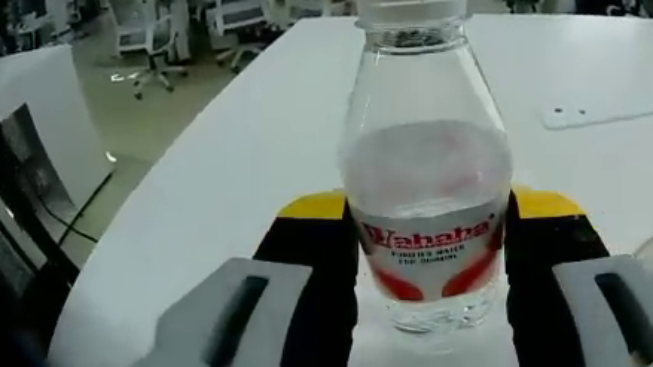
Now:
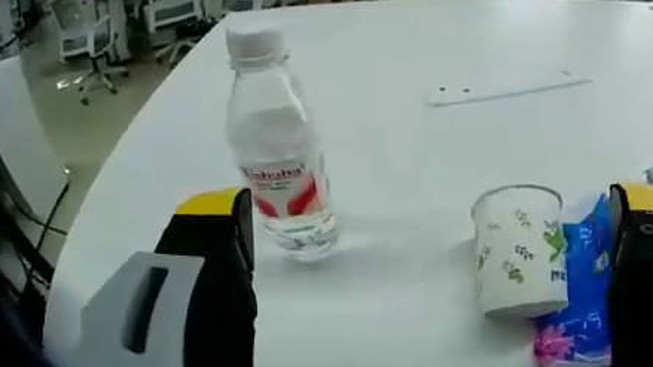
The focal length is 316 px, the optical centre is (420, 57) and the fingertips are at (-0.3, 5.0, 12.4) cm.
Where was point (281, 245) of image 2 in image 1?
[401, 330]
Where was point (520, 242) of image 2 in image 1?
out of view
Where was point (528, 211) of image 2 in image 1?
out of view
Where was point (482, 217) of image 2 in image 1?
out of view
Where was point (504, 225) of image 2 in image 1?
out of view
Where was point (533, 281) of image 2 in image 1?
out of view
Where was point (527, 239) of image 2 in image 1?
out of view
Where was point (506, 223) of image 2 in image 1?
out of view
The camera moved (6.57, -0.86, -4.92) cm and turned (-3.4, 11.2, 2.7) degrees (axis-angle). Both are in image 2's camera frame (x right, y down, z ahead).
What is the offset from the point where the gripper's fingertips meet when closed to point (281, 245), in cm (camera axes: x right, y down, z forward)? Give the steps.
In image 1: (401, 330)
Lens distortion: too large to triangulate
Depth ~ 17.6 cm
Right of the camera ~ -9.7 cm
Down from the camera ~ 13.1 cm
Offset = (right, down, depth) - fingertips = (-9.7, 13.1, 17.6) - (-0.3, 5.0, 12.4) = (-9.4, 8.1, 5.2) cm
Between the fingers? no
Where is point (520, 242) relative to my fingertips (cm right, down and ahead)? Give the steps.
In image 1: out of view, so can't triangulate
Depth ~ 15.5 cm
Right of the camera ~ 5.8 cm
Down from the camera ~ 10.8 cm
Offset = (right, down, depth) - fingertips = (5.8, 10.8, 15.5) - (-0.3, 5.0, 12.4) = (6.1, 5.8, 3.1) cm
Between the fingers? no
